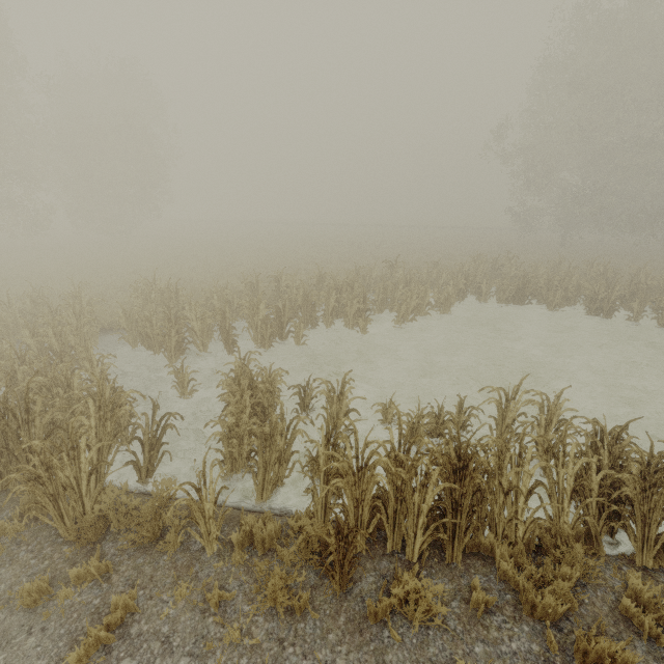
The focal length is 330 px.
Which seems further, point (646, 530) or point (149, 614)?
point (646, 530)

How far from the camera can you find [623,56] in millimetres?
20797

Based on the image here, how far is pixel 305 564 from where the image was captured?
4.44 m

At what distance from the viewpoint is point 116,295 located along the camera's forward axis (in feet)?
51.5

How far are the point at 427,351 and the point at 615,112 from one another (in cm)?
2598

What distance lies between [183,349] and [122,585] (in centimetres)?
694

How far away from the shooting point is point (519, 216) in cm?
3139

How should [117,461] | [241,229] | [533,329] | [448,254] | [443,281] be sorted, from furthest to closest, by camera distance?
[241,229] > [448,254] > [443,281] > [533,329] > [117,461]

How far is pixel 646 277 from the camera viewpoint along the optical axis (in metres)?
15.4

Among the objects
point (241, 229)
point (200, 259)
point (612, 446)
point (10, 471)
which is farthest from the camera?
point (241, 229)

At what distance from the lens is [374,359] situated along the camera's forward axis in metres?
11.6

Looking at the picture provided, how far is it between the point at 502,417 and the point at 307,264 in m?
17.5

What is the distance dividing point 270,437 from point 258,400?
117cm

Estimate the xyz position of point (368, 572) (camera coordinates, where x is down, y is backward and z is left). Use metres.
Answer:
(3.15, -4.36, -0.48)

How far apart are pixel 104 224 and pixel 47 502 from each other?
32949 millimetres

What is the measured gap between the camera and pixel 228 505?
5.59m

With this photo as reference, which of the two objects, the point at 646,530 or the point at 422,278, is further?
the point at 422,278

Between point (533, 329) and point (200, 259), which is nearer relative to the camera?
point (533, 329)

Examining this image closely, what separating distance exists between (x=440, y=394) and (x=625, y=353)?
8229 mm

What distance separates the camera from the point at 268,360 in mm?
11008

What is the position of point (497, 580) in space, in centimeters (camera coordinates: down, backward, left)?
(318, -425, -212)

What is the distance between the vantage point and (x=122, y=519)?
4871 millimetres
